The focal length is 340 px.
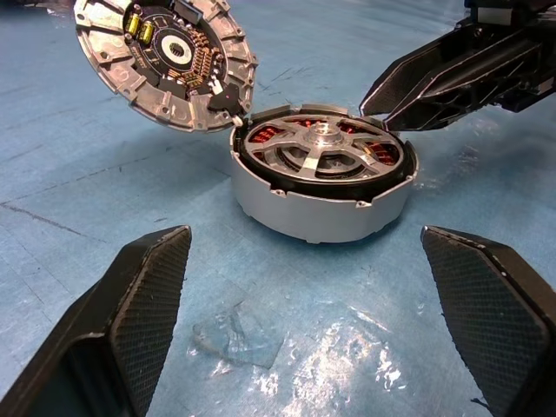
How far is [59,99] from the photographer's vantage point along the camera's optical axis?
0.25 metres

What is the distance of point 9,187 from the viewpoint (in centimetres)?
17.6

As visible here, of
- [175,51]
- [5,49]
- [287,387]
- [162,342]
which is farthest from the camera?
[5,49]

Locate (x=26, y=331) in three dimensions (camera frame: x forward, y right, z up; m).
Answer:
(0.120, -0.091, -0.043)

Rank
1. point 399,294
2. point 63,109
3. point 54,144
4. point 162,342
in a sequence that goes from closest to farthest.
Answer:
1. point 162,342
2. point 399,294
3. point 54,144
4. point 63,109

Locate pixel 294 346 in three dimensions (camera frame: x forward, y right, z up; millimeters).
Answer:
(126, 5, -50)

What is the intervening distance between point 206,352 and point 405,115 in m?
0.13

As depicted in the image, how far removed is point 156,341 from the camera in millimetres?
78

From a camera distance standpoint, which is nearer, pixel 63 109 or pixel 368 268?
pixel 368 268

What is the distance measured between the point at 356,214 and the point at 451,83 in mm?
71

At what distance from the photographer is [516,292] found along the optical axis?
64mm

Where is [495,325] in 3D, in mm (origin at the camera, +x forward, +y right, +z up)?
(69, 44, -23)

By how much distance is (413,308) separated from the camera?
0.14 m

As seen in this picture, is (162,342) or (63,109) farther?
(63,109)

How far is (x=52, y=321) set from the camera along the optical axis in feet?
0.40

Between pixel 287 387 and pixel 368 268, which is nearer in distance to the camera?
pixel 287 387

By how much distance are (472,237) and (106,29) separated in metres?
0.16

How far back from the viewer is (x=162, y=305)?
8.2 cm

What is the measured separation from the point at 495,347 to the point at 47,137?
0.827 ft

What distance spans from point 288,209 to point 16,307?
11.1 centimetres

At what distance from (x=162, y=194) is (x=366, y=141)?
11.1 centimetres

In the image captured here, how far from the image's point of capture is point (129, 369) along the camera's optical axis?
0.06m

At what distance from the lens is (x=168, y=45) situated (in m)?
0.17
